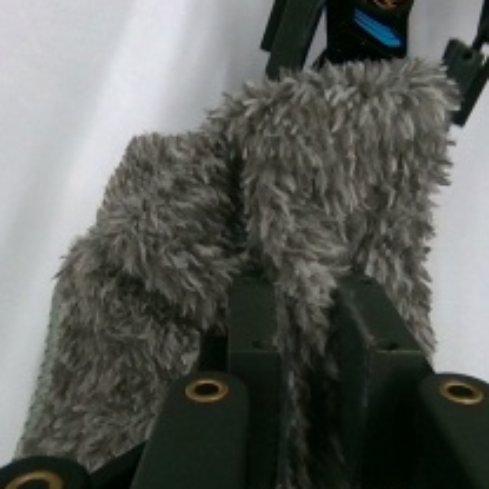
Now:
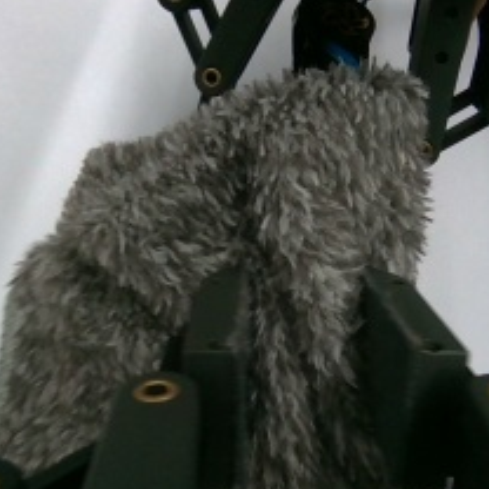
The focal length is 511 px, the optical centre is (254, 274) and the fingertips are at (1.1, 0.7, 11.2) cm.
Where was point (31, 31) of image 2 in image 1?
[67, 10]
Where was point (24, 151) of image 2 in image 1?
[63, 135]
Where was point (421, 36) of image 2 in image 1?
out of view
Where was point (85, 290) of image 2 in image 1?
[122, 283]
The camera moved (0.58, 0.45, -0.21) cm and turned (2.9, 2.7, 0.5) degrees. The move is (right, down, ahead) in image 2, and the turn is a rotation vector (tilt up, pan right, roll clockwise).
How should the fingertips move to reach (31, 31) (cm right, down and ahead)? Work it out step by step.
Match in image 1: (67, 10)
Lens distortion: small
Corrected for the turn = (67, 10) rotated by (-2.9, -2.7, -0.5) degrees = (42, 39)
Parallax in x = 42 − 31 = 11 px
Pixels from centre = 42 − 254 = -212 px
Depth = (focal length × move right − pixels from centre × move ahead) ÷ parallax = (511 × 0.58 − (-212) × (-0.21)) ÷ 11 = (296.38 − 44.52) ÷ 11 = 251.86 ÷ 11 = 22.9 cm
Right of the camera ≈ -10.1 cm
Down from the camera ≈ -11.0 cm
From the fingertips = (right, down, depth) − fingertips = (-10.1, -11.0, 22.9) − (1.1, 0.7, 11.2) = (-11.2, -11.7, 11.7) cm
Between the fingers? no
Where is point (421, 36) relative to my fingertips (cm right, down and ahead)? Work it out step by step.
Match in image 1: out of view, so can't triangulate
Estimated depth ≈ 12.2 cm
Right of the camera = (x − centre x) × depth ÷ focal length = (421 − 254) × 12.2 ÷ 511 = 4.0 cm
Down from the camera = (y − centre y) × depth ÷ focal length = (36 − 274) × 12.2 ÷ 511 = -5.7 cm
From the fingertips = (right, down, depth) − fingertips = (4.0, -5.7, 12.2) − (1.1, 0.7, 11.2) = (2.9, -6.4, 1.0) cm
Between the fingers? no
